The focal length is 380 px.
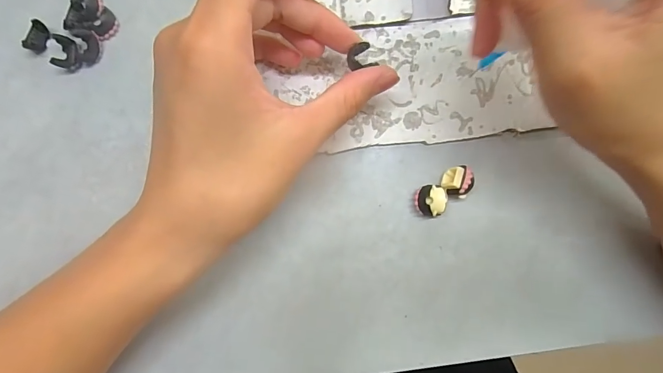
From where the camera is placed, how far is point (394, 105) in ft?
0.659

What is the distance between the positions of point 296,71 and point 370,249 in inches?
4.04

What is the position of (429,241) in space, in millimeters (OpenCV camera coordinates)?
(53, 30, 204)

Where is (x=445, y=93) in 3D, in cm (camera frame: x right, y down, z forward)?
(6.1, -5.0, 20.2)

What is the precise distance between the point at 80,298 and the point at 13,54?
140 mm

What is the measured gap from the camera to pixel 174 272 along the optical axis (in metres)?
0.148

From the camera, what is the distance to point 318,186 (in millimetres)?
200

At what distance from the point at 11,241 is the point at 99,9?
12.7cm

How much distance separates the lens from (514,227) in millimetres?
205

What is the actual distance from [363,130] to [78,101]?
0.150 meters

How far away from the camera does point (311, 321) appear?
0.202 m

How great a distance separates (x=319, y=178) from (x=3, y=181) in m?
0.163

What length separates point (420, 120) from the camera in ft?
0.661

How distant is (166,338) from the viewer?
7.79 inches

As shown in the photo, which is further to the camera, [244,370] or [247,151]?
[244,370]

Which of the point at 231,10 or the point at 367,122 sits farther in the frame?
the point at 367,122

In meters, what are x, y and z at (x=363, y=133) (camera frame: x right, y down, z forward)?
(0.017, -0.028, 0.200)

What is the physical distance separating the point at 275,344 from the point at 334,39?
6.17 inches

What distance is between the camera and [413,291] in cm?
20.3

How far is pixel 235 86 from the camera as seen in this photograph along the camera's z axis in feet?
0.432
